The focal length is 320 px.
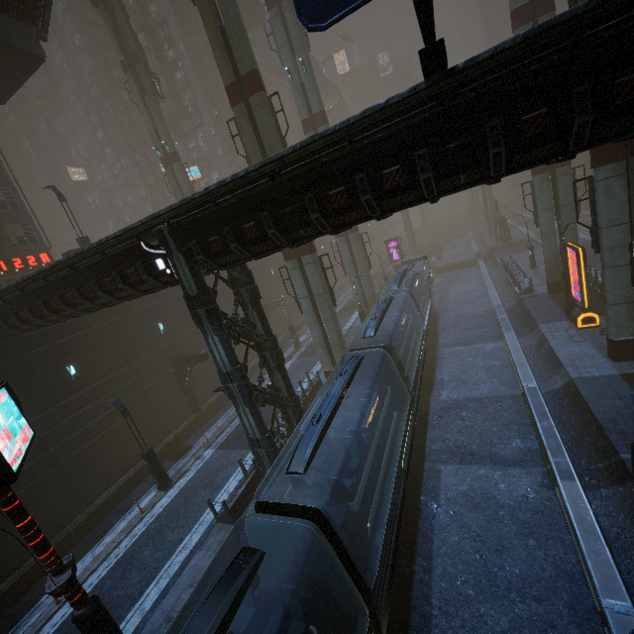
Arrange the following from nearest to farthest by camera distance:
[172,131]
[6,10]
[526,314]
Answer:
[6,10], [526,314], [172,131]

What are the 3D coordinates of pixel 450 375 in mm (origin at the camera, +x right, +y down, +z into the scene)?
(8715, 3855, 20734)

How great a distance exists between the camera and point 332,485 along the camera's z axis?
28.1ft

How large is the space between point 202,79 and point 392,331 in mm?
54217

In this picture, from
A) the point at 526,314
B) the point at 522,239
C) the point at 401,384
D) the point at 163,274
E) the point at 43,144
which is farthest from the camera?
the point at 43,144

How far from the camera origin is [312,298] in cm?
2030

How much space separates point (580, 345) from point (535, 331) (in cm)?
375

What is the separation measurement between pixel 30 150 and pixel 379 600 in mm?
91625

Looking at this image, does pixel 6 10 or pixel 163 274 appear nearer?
pixel 163 274

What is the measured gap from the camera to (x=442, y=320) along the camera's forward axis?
29859 mm

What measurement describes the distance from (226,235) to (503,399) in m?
16.4

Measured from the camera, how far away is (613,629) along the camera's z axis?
292 inches

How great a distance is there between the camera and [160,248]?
10.8m

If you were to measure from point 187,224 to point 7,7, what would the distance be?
19.5 meters

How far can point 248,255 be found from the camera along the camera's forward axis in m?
9.47

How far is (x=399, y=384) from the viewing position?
14.1 meters

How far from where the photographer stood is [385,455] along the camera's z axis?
10891 mm

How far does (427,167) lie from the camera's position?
6633 mm

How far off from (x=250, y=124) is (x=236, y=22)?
180 inches

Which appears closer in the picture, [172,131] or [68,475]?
[68,475]

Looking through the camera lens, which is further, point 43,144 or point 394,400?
point 43,144

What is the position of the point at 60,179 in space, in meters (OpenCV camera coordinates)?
(-53.42, -28.62, 66.12)

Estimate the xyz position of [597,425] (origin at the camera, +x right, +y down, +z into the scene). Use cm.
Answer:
(1111, 429, 1254)
